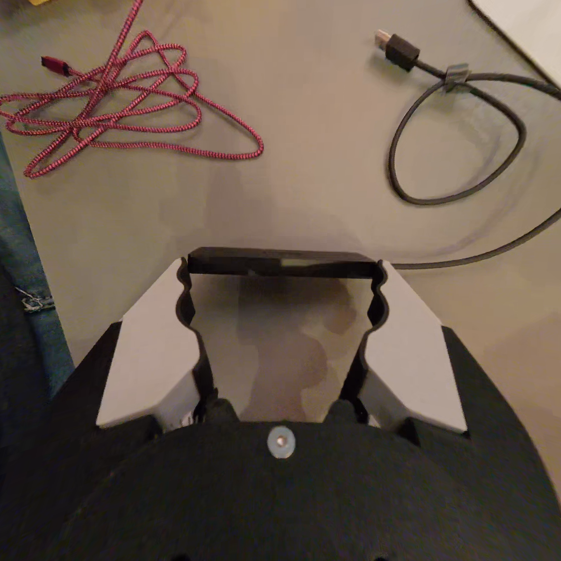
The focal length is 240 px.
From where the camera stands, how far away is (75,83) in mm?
202

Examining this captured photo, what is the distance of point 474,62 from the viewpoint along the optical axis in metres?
0.184

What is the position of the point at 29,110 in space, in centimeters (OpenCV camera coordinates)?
(-21.4, -14.5, 20.0)

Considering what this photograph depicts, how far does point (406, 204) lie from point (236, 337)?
15.6 cm

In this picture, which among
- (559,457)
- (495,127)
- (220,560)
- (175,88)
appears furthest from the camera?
(175,88)

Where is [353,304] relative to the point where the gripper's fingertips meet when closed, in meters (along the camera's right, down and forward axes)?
(0.050, 0.032, 0.010)

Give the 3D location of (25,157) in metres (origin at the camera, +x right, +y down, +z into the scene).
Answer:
(-0.223, -0.107, 0.206)

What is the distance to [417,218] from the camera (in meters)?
0.169

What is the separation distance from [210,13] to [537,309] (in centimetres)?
35.5

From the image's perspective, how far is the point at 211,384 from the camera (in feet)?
0.259

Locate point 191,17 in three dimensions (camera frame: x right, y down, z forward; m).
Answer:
(-0.082, -0.242, 0.217)

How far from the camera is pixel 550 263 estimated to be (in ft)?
0.512

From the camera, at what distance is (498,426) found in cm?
5.6

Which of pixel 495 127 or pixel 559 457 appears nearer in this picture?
pixel 559 457

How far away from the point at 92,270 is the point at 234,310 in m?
0.118

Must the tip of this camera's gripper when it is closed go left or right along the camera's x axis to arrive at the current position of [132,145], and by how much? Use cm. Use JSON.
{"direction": "left", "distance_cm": 12.4}

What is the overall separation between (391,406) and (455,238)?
0.496 ft

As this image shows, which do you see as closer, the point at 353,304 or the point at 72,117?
the point at 353,304

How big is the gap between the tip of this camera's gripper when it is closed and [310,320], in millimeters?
48

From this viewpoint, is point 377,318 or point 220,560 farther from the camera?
point 377,318

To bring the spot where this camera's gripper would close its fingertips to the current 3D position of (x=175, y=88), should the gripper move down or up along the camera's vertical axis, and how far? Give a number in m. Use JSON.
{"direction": "up", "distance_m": 0.153}

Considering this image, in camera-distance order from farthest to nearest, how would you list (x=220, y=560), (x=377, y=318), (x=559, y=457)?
(x=559, y=457)
(x=377, y=318)
(x=220, y=560)

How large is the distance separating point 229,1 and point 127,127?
15.5 centimetres

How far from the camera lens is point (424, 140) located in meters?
0.178

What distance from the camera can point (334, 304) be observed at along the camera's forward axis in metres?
0.164

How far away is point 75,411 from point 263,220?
0.488 ft

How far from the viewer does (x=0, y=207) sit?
21.6 centimetres
